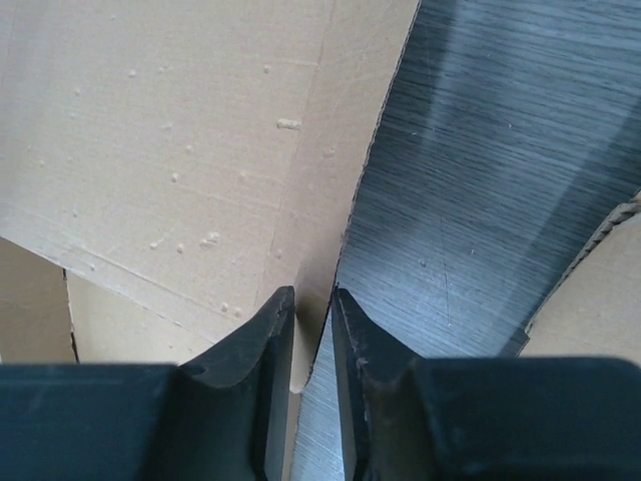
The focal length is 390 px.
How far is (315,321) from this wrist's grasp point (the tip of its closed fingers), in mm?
12

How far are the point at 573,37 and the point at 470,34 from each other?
0.117 ft

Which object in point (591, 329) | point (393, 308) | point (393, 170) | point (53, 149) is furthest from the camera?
point (53, 149)

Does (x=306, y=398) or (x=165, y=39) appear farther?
(x=306, y=398)

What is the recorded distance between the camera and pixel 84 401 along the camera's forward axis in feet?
0.107

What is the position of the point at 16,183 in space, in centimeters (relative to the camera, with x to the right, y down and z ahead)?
(-19.4, -4.0, 25.2)

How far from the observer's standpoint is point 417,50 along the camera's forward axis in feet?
0.541

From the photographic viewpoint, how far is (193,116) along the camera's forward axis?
0.190 m

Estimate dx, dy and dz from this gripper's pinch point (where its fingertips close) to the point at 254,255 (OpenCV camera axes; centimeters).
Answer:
(-2.4, -1.3, 2.3)

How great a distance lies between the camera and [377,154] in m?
0.187

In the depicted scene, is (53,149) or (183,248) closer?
(183,248)

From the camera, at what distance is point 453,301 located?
190mm

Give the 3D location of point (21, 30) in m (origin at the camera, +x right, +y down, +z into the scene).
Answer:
(-0.187, -0.136, 0.248)

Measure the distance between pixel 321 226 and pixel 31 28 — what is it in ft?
0.780

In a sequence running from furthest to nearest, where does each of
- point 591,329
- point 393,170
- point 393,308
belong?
point 393,308 > point 393,170 > point 591,329

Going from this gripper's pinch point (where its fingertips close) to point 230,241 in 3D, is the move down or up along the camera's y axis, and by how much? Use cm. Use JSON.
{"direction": "up", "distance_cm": 2.0}

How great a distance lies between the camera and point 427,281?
0.633 feet

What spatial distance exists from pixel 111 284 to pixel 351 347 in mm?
176

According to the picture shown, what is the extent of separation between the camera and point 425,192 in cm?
18.1

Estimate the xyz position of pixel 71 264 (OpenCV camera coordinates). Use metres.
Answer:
(-0.144, 0.011, 0.230)

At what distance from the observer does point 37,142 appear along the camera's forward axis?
9.49 inches

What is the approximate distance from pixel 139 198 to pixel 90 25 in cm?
10.7

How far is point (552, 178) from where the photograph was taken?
0.155 metres

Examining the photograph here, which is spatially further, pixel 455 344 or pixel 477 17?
pixel 455 344

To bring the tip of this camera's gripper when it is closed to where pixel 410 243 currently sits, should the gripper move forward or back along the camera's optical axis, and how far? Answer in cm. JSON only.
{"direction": "forward", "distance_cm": 4.2}

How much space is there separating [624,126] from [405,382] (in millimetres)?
152

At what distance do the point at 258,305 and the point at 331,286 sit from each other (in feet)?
0.134
